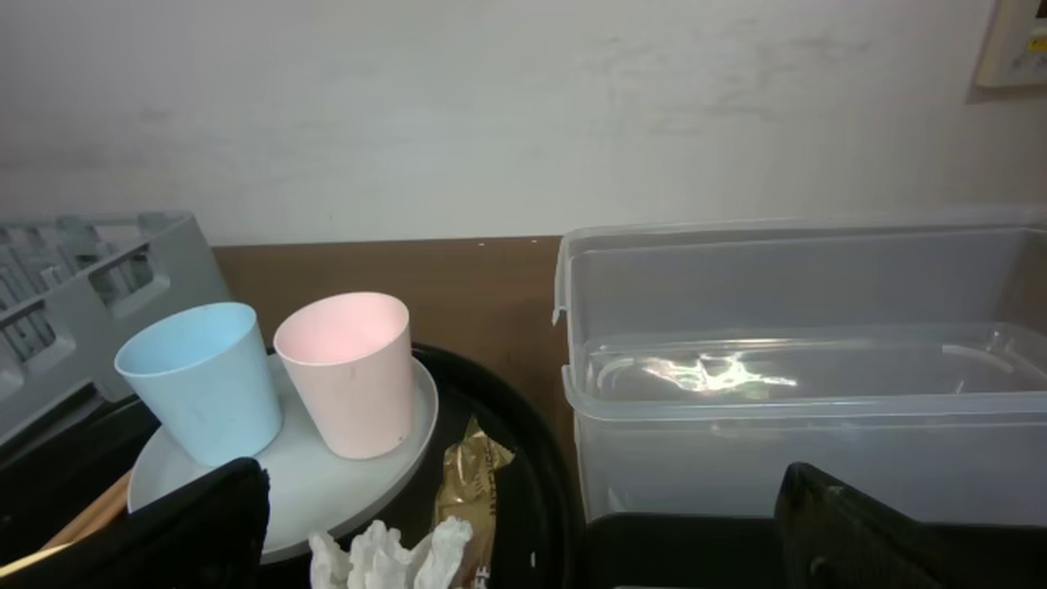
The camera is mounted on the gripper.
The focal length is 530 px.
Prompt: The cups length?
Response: ~10 centimeters

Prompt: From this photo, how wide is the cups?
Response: ~7 centimeters

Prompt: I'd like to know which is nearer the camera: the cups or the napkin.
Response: The napkin

